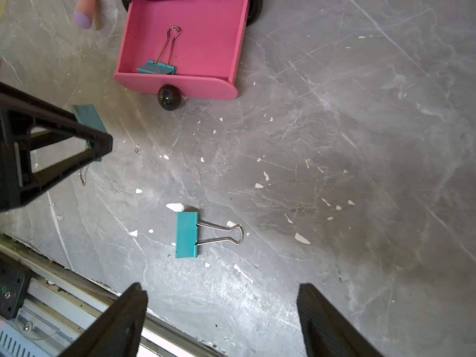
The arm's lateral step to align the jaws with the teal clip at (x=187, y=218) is 1.5 inches to the left.
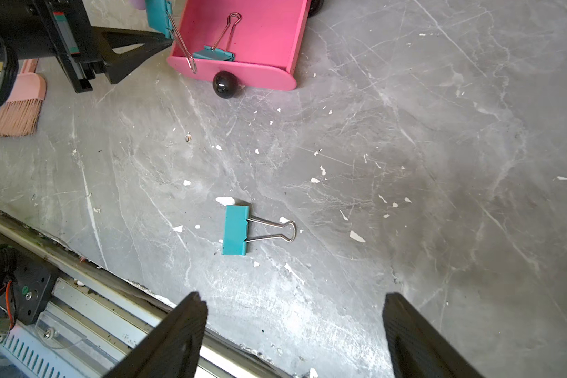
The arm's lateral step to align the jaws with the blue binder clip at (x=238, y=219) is 2.3 inches to the left.
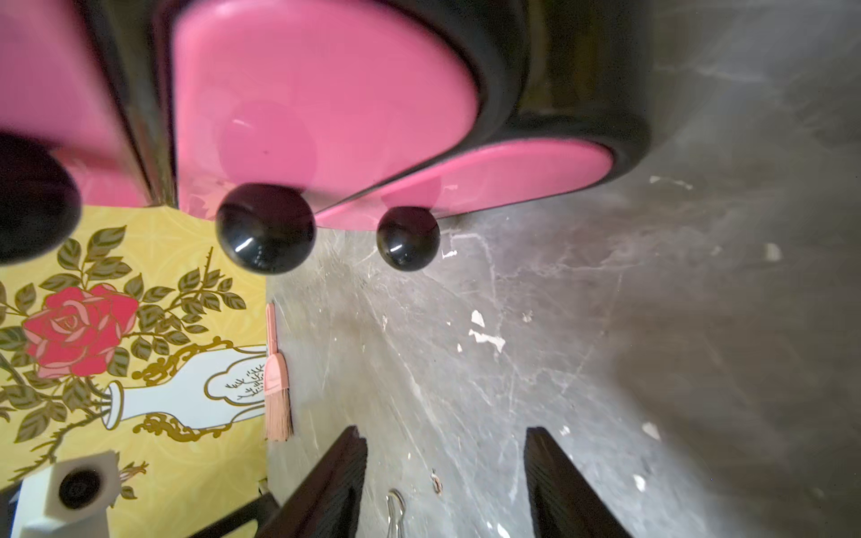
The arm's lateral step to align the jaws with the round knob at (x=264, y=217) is 2.2 inches to the left.
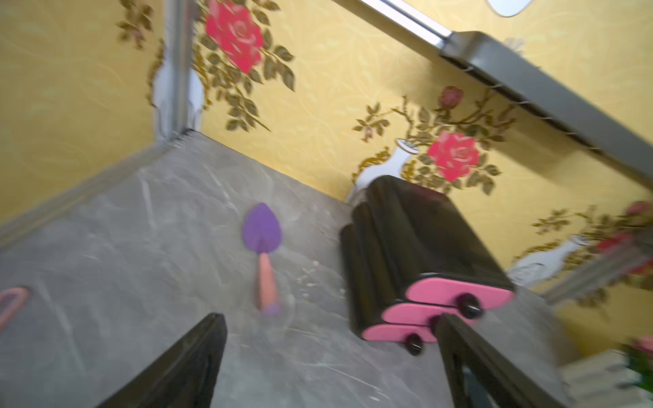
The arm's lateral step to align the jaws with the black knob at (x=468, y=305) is 7.1 inches to the right.
